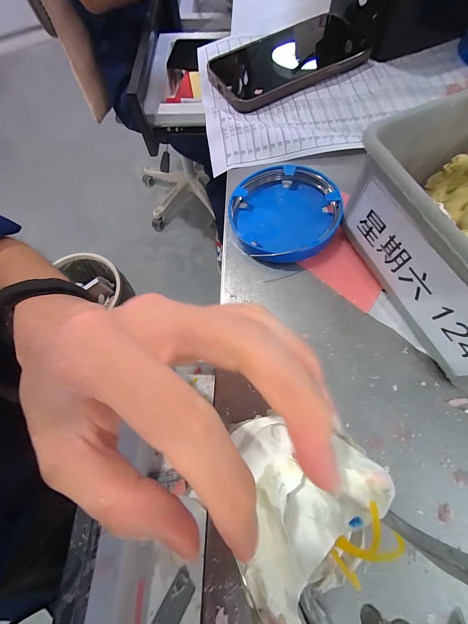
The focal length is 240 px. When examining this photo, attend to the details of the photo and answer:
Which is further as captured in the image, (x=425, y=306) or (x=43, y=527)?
(x=43, y=527)

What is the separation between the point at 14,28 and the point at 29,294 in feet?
8.906

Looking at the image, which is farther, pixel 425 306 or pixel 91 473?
pixel 425 306

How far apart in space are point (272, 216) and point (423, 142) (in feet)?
0.317

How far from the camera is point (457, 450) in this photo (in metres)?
0.130

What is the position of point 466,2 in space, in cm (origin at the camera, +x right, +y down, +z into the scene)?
(22.9, -30.5, 23.7)

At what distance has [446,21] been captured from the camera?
248 mm

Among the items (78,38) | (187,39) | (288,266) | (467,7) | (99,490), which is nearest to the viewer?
(99,490)

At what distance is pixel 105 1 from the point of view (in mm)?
443

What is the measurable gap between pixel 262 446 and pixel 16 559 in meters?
0.331

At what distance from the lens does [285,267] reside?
0.559 ft

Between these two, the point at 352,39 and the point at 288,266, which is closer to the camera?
the point at 288,266

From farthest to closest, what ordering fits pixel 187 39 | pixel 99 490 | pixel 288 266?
pixel 187 39, pixel 288 266, pixel 99 490

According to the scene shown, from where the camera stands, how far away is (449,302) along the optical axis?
118 mm

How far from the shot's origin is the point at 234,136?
21.4 centimetres

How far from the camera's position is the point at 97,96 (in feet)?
2.456

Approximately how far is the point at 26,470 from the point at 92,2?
30.47 inches

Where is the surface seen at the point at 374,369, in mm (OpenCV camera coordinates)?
(84, 35, 145)

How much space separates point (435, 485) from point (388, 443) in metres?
0.027

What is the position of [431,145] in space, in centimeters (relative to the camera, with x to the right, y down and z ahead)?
(12.2, -10.3, 14.8)

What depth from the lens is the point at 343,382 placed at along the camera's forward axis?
5.64 inches

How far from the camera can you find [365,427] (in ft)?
0.439

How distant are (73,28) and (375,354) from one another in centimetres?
103.3
